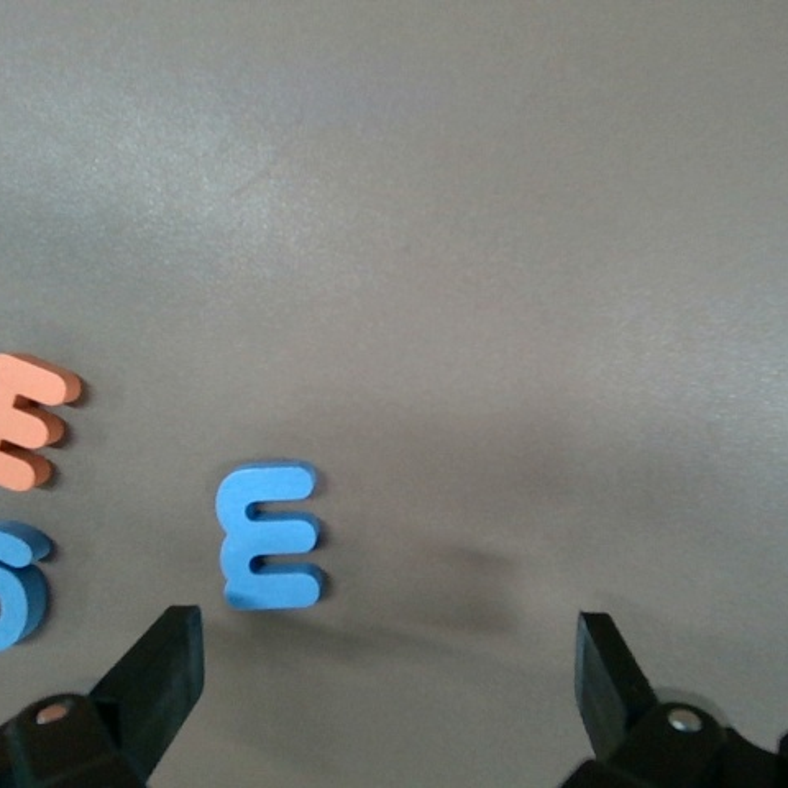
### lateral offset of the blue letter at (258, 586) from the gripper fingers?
3.3 centimetres to the left

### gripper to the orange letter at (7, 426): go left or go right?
left

